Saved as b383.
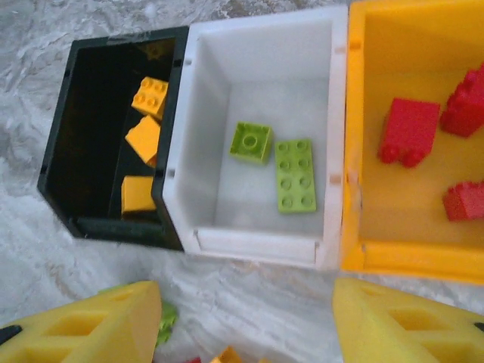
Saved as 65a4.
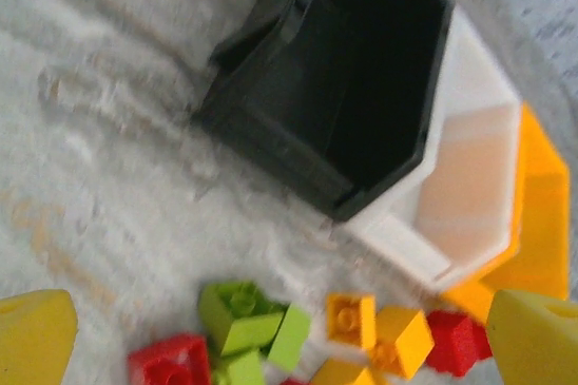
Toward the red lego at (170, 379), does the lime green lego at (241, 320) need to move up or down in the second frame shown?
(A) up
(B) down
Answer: B
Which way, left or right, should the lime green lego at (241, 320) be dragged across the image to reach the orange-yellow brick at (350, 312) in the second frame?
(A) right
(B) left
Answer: A
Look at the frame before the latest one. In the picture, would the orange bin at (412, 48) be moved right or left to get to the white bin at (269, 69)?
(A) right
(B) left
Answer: B
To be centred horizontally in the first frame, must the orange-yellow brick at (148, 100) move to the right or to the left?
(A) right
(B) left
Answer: A
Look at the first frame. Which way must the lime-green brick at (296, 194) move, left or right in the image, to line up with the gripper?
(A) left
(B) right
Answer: A
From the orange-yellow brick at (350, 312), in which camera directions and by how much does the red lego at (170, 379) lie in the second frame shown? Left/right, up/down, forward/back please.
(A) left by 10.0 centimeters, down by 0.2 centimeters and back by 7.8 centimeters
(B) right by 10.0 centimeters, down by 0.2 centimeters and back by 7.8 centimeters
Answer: A
